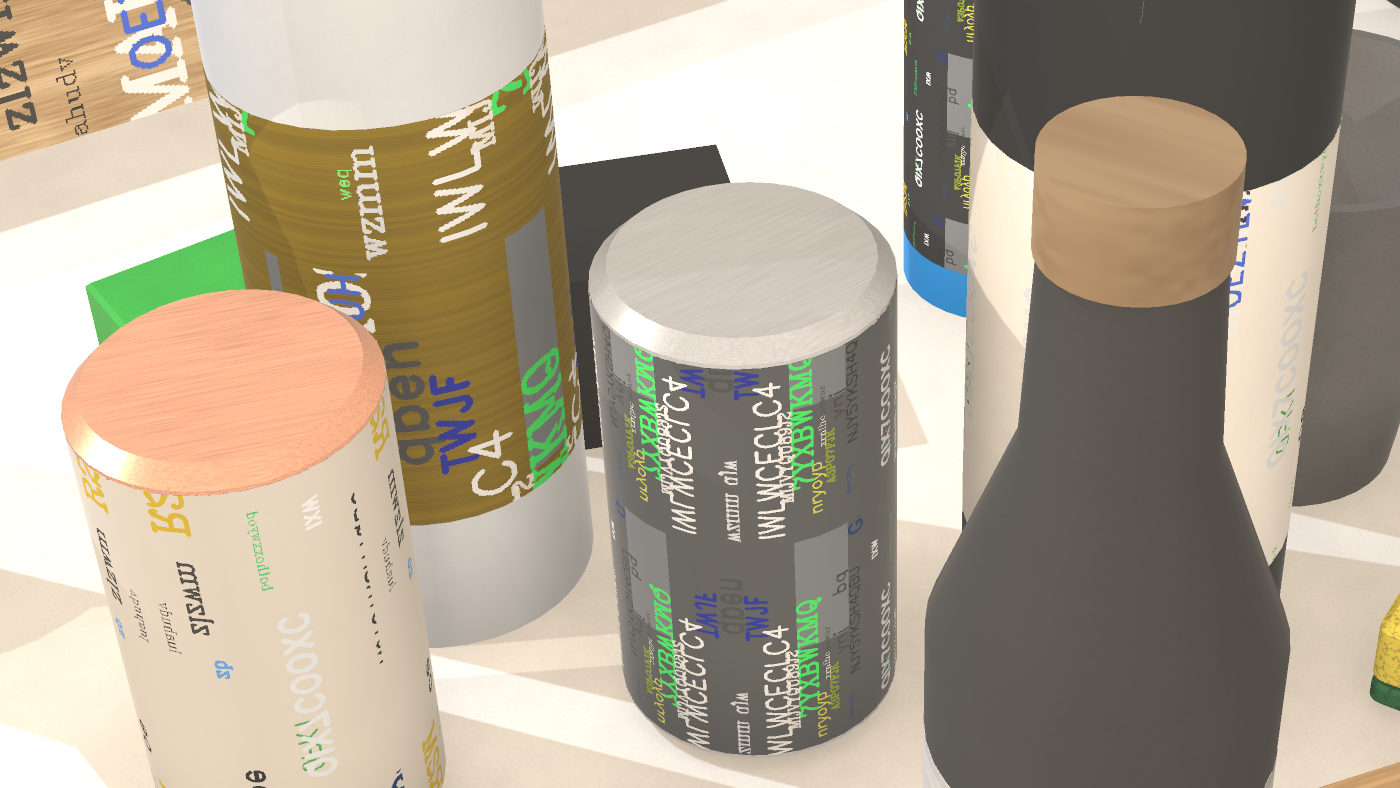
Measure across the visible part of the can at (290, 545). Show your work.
Real size ≈ 6.4 cm
Opposite edges: (100, 574), (409, 527)
Apparent size = sqrt((409 - 100)^2 + (574 - 527)^2) = 313 px
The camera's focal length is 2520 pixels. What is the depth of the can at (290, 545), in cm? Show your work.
Depth = focal length * real size / apparent size = 2520 * 6.4 / 313 = 51.5 cm
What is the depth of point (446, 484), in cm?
59.1
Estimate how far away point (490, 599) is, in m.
0.617
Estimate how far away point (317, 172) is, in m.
0.538
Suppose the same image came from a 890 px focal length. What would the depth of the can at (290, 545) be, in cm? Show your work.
Depth = focal length * real size / apparent size = 890 * 6.4 / 313 = 18.2 cm
